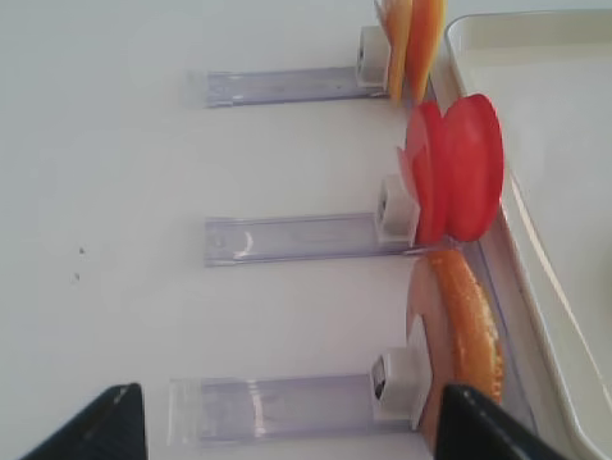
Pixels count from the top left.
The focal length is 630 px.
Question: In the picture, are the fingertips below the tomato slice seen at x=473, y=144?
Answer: yes

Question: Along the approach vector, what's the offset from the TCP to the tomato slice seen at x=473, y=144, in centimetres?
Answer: 22.7

